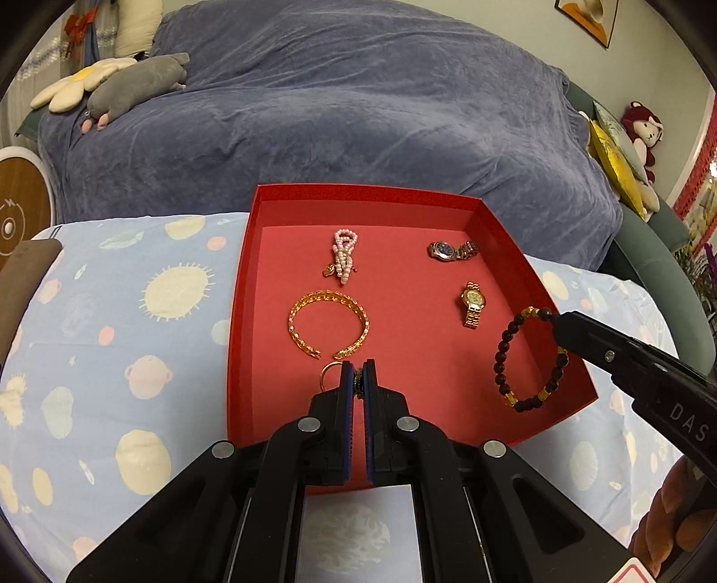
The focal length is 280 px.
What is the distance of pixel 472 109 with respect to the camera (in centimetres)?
77.7

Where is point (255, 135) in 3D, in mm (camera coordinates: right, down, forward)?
(-250, -396, 545)

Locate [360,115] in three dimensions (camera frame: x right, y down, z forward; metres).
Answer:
(0.001, -0.459, 0.574)

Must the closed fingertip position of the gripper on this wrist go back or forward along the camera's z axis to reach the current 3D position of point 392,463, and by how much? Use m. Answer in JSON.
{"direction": "back", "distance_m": 0.063}

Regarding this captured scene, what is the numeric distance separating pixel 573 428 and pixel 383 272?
0.24 metres

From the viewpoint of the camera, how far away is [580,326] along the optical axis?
0.343ft

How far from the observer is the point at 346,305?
220 mm

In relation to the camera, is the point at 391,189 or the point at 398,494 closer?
the point at 398,494

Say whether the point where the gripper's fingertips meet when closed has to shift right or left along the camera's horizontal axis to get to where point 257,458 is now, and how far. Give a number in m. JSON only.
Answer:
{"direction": "left", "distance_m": 0.030}

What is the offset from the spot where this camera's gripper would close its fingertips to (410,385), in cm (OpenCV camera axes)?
(3.6, 2.4, 5.7)

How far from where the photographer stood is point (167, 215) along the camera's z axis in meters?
0.64

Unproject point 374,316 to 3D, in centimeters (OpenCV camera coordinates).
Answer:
(1.2, 1.2, 21.8)

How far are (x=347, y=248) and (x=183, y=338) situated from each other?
15.7cm

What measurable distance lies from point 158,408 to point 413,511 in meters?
0.18

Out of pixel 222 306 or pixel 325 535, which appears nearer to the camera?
pixel 325 535

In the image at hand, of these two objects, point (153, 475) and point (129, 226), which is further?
point (129, 226)

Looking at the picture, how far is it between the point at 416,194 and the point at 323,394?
230 mm

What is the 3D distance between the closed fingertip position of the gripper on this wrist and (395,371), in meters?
0.07

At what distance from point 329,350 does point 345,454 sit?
0.12 meters

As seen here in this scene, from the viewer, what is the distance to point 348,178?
630mm

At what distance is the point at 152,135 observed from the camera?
48.3cm

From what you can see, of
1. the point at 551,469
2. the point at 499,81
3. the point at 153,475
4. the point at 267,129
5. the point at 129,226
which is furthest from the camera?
the point at 499,81

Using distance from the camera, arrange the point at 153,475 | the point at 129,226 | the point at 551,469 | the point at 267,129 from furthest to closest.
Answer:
the point at 267,129 → the point at 129,226 → the point at 551,469 → the point at 153,475

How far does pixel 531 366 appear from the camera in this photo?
20.8cm

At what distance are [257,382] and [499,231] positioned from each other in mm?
259

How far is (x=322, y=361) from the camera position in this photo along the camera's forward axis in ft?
0.62

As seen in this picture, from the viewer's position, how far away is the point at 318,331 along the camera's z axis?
0.661 ft
